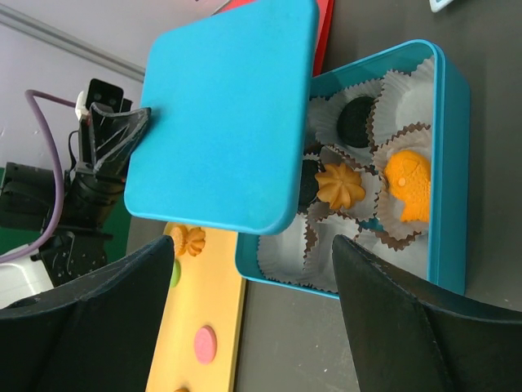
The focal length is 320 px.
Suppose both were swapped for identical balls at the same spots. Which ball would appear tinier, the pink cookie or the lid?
the pink cookie
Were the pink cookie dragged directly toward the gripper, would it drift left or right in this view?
right
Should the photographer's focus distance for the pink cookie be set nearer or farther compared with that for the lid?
farther
